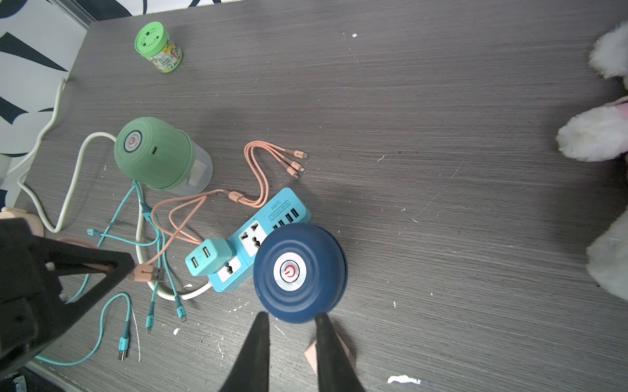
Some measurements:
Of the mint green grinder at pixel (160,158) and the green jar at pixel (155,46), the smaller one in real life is the green jar.
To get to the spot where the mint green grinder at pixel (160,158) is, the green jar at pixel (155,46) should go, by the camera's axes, 9 centimeters right, 22 centimeters down and 13 centimeters back.
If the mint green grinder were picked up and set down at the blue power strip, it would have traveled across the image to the right.
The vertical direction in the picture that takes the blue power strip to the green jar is up.
